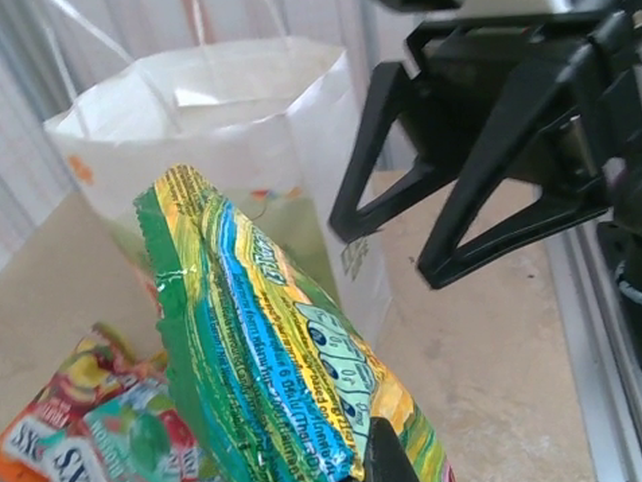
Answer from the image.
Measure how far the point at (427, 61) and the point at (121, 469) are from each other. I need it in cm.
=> My estimate is 37 cm.
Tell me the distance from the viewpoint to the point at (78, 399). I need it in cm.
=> I'd say 47 cm.
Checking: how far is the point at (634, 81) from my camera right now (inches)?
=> 7 in.
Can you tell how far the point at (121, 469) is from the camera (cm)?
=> The depth is 41 cm.
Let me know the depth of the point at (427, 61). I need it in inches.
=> Close to 9 in.
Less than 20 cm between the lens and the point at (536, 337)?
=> No
